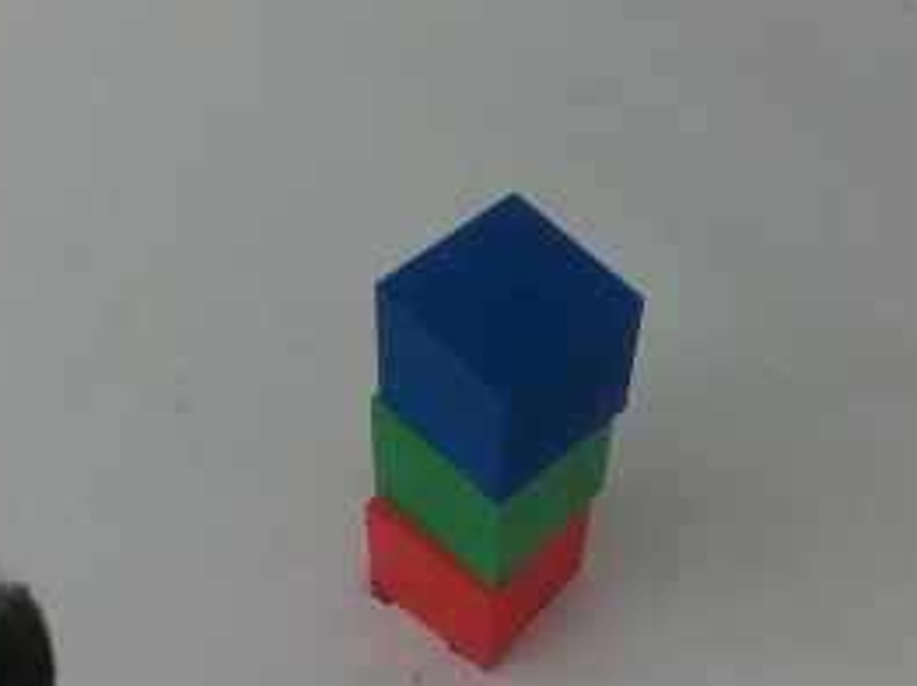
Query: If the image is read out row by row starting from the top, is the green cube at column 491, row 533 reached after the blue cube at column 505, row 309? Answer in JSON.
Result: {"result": "yes"}
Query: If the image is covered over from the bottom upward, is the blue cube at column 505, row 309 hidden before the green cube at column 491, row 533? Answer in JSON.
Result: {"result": "no"}
